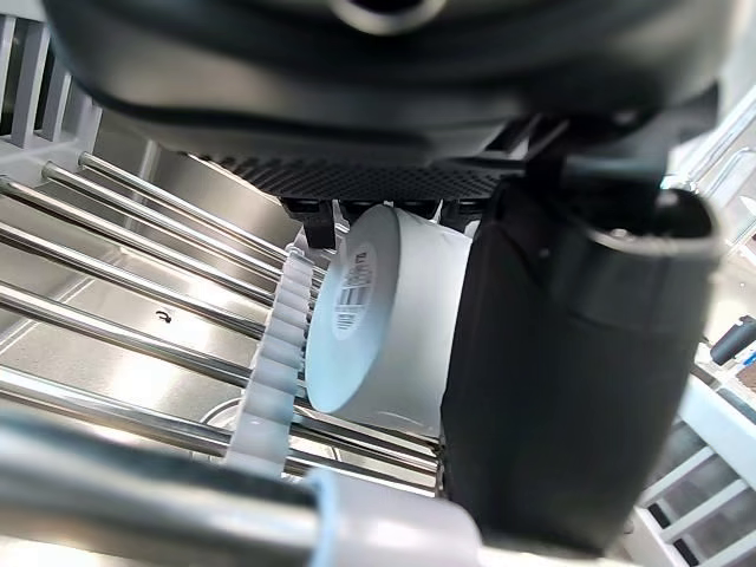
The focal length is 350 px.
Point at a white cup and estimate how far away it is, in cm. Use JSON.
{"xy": [384, 318], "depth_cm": 8.4}
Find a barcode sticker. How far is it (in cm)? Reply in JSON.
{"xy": [352, 298], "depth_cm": 10.4}
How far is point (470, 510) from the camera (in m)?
0.065
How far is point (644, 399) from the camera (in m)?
0.048
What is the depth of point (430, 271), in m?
0.086
